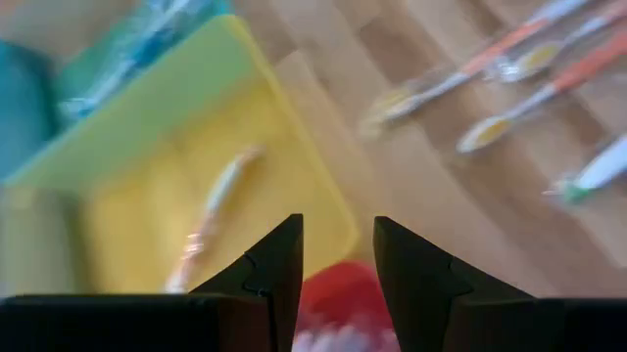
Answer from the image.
### what in-plane offset gets the end effector aligned with the teal tray at (24, 103) in the wrist cam view
left 31.9cm, up 1.8cm

### what in-plane offset gets the end effector aligned with the yellow tray at (186, 127) in the wrist cam view
left 13.0cm, up 0.1cm

### Distance the end effector must still advance to draw level with the yellow tray at (186, 127)?
19.2cm

### Along the tool's pointing axis, how far past the tip is the teal tray at (24, 103)?
24.2cm

